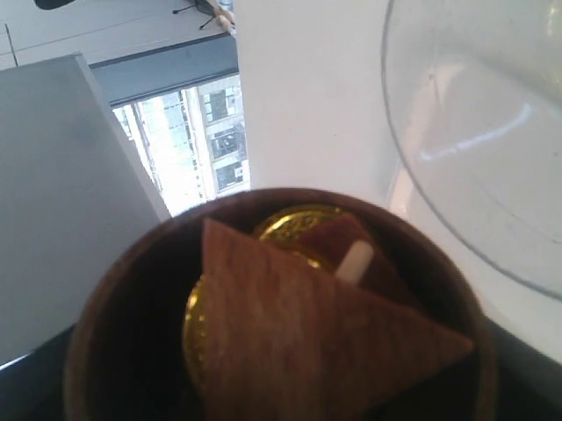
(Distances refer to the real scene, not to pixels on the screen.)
The estimated distance from the spot at 57,108 to the spot at 222,65 is 897 millimeters.
The estimated distance from the spot at 80,265 to the spot at 251,150 is 691 millimeters.
The estimated distance from the spot at 379,397 to the spot at 75,198 is 1348 millimeters.
From where the picture was taken, the spot at 222,65 is about 2217 millimeters away.
Judging by eye, the spot at 75,198 is 1269 millimeters from the camera.
